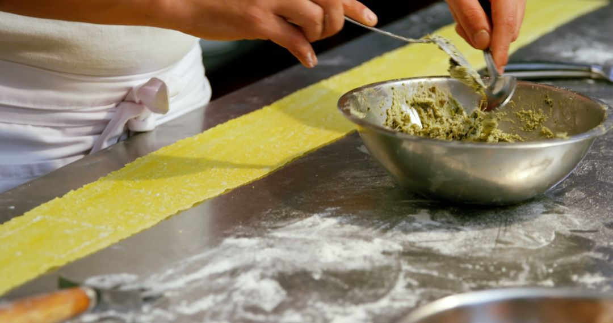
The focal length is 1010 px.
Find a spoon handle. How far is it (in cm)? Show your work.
Pixel: (389, 33)
Edge pixels: (345, 20), (431, 42)
Span in pixels = √((431 - 345)² + (42 - 20)²) = 89 px
Real span ≈ 9.4 cm
Distance from the camera = focal length × real span / span in pixels = 1010 × 9.4 / 89 = 106.7 cm
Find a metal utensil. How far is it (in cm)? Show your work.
Pixel: (441, 45)
Edge pixels: (345, 16), (485, 86)
Span in pixels = √((485 - 345)² + (86 - 16)²) = 157 px
Real span ≈ 16.7 cm
Distance from the camera = focal length × real span / span in pixels = 1010 × 16.7 / 157 = 107.4 cm
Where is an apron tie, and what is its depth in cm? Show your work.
Pixel: (136, 112)
Edge pixels: (89, 152), (166, 85)
Span in pixels = √((166 - 89)² + (152 - 85)²) = 102 px
Real span ≈ 12.0 cm
Distance from the camera = focal length × real span / span in pixels = 1010 × 12.0 / 102 = 118.8 cm
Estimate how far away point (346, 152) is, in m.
1.129
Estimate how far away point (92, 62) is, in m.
1.155
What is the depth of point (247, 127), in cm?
119.6
